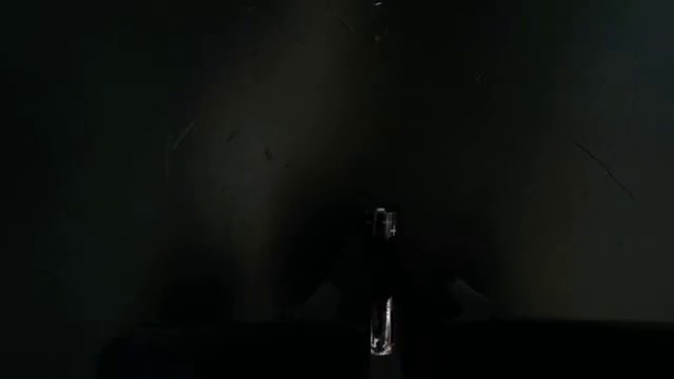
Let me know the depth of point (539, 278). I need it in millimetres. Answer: ~107 mm
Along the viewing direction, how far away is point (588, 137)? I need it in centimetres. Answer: ~10.9 cm
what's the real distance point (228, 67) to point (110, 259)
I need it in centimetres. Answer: ~6.6 cm
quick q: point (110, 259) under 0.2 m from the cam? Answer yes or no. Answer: yes
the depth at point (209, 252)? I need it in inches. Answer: ~4.0 in
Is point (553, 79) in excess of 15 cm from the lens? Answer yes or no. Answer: no
